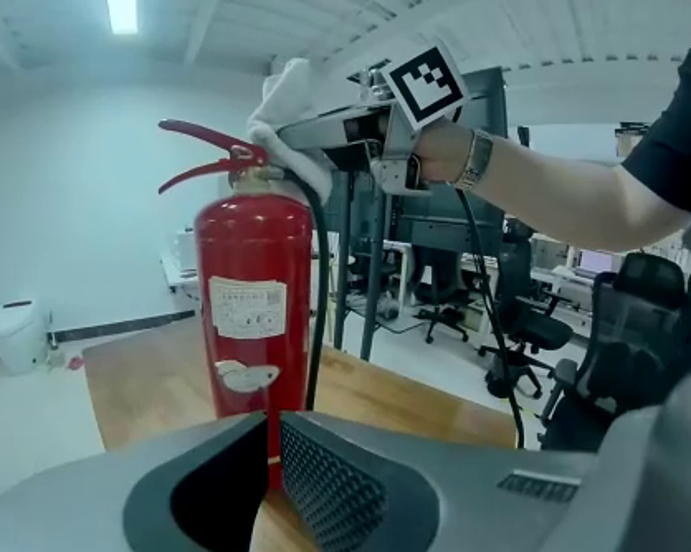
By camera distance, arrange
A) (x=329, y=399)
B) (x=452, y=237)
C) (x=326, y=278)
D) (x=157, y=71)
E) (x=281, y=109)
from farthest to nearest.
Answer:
(x=157, y=71), (x=452, y=237), (x=329, y=399), (x=326, y=278), (x=281, y=109)

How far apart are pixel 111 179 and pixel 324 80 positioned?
262.0 cm

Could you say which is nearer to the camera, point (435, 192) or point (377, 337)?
point (435, 192)

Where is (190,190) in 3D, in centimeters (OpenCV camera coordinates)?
(-145.1, -85.4, 202.6)

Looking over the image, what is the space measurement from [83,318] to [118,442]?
2339 mm

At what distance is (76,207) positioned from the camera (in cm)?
130.5

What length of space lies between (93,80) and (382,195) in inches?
107.17

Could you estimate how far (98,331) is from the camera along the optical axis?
158.0 centimetres

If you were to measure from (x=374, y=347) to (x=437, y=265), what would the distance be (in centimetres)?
90.8

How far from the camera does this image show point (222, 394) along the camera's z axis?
9.36 inches

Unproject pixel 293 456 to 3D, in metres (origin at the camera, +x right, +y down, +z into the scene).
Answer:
(-0.018, 0.077, 0.090)

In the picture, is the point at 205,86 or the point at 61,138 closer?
the point at 61,138

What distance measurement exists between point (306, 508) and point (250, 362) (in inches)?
6.53

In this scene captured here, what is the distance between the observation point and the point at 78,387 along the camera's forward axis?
1.001 metres

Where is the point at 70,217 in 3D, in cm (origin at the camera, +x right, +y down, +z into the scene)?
(-230.1, -54.5, 127.6)

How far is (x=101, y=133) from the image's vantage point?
4.347 feet

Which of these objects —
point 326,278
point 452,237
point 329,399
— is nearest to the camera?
point 326,278

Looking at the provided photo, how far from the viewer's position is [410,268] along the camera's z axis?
8.519 feet

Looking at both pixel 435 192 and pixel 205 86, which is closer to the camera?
pixel 435 192

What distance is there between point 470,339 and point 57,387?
138.29 inches

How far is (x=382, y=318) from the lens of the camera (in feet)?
4.109

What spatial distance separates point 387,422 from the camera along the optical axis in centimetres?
45.5

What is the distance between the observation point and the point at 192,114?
6.134ft
